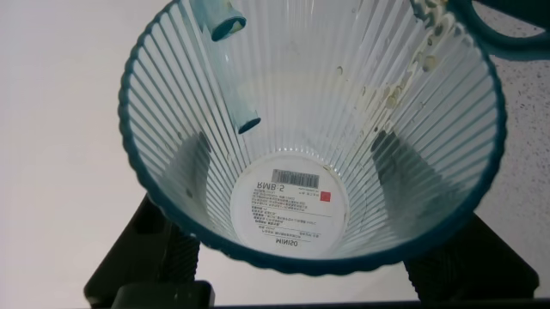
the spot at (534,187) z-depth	0.325 m
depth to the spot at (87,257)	0.303 m
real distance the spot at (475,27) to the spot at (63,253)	0.409 m
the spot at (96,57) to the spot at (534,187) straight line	0.518 m
